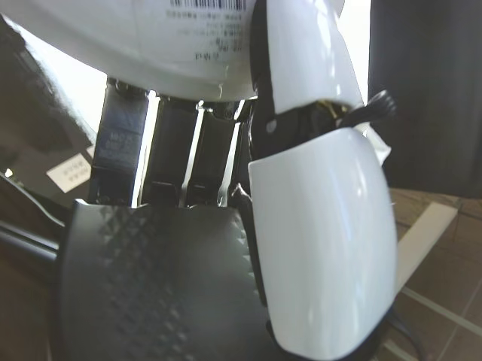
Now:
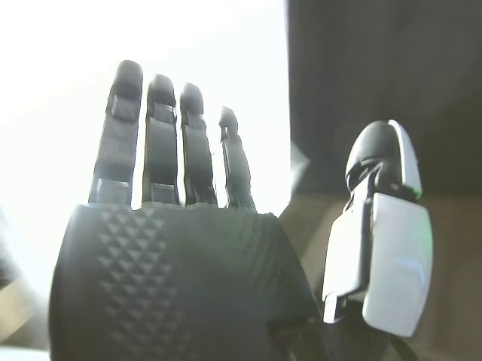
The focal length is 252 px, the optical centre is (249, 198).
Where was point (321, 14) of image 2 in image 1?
out of view
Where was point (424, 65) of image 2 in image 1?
out of view
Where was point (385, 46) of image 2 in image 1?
out of view
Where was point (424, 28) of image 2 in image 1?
out of view
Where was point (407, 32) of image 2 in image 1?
out of view
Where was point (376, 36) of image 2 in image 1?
out of view
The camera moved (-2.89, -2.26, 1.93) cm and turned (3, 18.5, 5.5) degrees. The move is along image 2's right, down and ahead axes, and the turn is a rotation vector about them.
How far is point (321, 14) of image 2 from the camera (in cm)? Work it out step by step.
In image 1: out of view, so can't triangulate
Estimated depth: about 72.1 cm
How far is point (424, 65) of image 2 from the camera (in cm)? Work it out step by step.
In image 1: out of view, so can't triangulate
Estimated depth: about 73.0 cm
